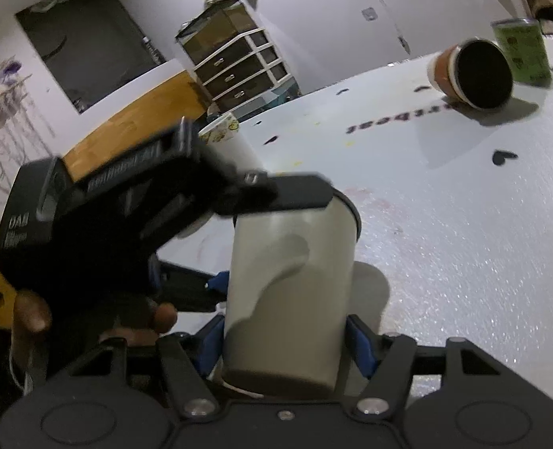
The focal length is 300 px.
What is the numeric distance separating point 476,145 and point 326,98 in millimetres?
430

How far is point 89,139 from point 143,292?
4.087 ft

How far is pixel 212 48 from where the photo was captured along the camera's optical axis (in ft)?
3.801

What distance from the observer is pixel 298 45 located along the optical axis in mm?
1176

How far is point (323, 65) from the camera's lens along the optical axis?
120.1cm

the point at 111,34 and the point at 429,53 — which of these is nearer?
the point at 429,53

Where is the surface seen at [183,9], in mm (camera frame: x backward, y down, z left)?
(-1202, -1137, 494)

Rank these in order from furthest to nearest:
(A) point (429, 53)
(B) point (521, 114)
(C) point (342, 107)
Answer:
(A) point (429, 53)
(C) point (342, 107)
(B) point (521, 114)

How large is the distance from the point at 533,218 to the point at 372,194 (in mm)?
139

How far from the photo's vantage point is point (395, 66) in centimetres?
55.0

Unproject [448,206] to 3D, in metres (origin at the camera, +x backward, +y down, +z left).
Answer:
(-0.187, -0.015, -0.123)

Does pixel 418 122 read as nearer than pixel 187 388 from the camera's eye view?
No

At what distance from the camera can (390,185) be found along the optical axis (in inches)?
9.59

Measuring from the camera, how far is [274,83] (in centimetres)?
116.6

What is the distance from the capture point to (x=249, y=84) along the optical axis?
1.185m

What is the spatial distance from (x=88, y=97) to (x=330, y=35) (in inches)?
44.79

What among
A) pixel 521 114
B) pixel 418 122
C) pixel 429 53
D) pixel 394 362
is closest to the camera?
pixel 394 362

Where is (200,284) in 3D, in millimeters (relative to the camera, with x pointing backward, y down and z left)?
(-191, 39, 51)

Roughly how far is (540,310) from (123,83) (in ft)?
5.525

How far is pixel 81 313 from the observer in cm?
12.1

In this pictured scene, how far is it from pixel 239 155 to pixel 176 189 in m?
0.287

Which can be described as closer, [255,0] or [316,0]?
[316,0]

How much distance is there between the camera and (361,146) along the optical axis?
0.330m
